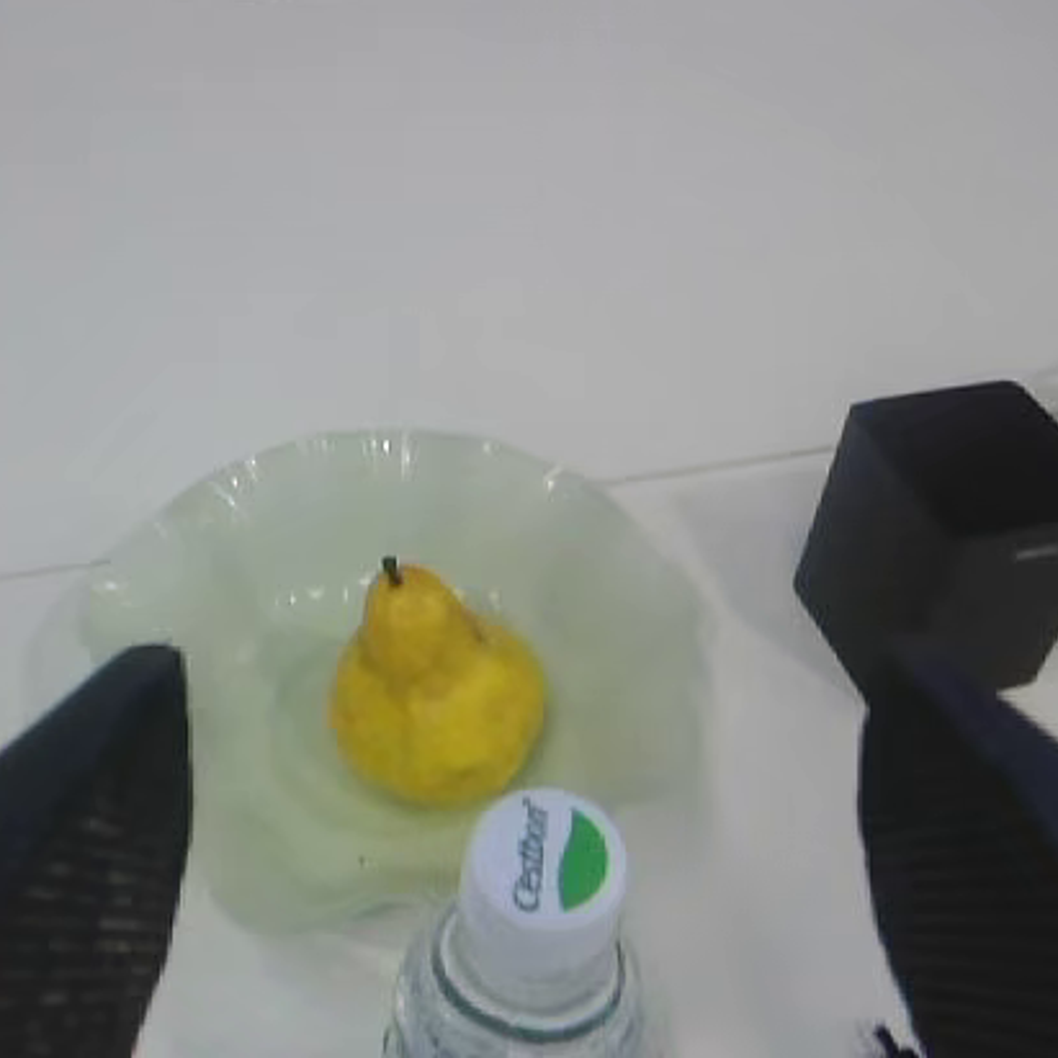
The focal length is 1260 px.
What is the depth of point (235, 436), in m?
0.592
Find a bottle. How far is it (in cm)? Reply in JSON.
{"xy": [521, 974], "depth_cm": 25.6}
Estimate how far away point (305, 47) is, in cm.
91.7
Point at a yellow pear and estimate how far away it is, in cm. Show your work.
Location: (441, 691)
Edge pixels: (345, 650), (531, 743)
Size in the image = sqrt((531 - 345)**2 + (743 - 650)**2) = 208 px
Physical size ~ 7.1 cm
Depth = focal length * physical size / size in the image = 1260 * 7.1 / 208 = 43.0 cm
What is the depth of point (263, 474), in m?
0.503
